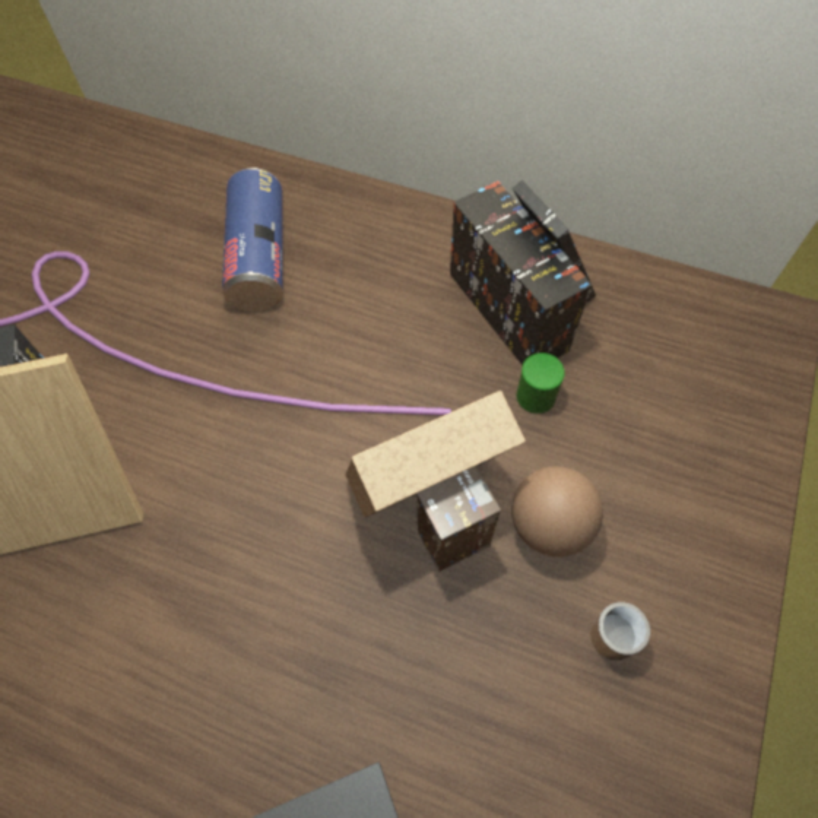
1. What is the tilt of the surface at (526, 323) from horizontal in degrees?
90
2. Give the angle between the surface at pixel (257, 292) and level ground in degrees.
90
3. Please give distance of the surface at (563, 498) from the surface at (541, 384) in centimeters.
11
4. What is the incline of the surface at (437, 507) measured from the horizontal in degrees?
1
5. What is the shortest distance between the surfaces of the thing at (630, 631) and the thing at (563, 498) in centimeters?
4
